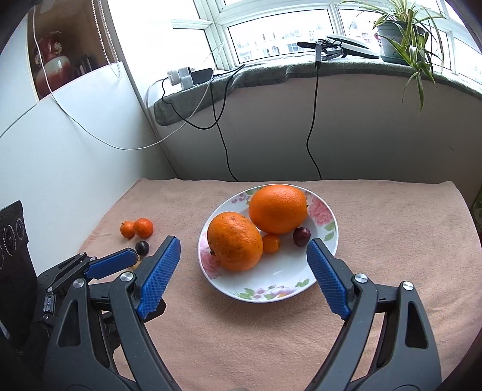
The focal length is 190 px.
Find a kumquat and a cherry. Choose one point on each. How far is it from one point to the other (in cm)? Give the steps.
Kumquat: pixel (271, 243), depth ≈ 21.8 cm
Cherry: pixel (301, 236), depth ≈ 21.3 cm
Difference in the image plane ≈ 3.7 cm
Depth difference = 21.8 - 21.3 = 0.5 cm
Total distance = √(difference in the image plane² + depth difference²) = √(3.7² + 0.5²) = 3.7 cm
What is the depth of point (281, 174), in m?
0.485
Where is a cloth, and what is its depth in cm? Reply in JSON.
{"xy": [391, 240], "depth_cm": 17.8}
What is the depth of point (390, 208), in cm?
21.2
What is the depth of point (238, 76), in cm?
35.5
